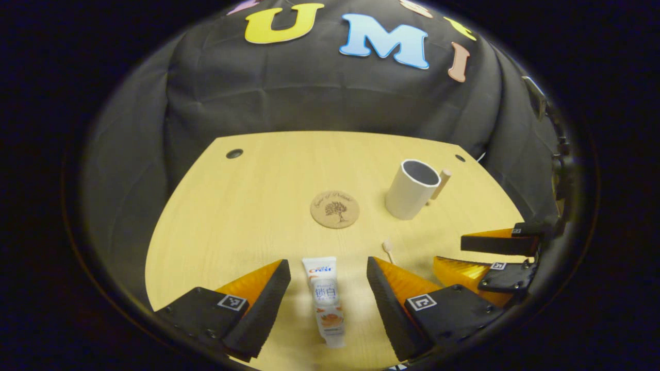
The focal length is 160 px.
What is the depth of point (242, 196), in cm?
34.9
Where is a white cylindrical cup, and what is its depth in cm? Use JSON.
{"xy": [415, 182], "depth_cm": 24.8}
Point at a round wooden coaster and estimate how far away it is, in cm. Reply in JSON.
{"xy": [335, 209], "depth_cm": 33.0}
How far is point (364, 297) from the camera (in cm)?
19.4
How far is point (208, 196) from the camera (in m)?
0.341
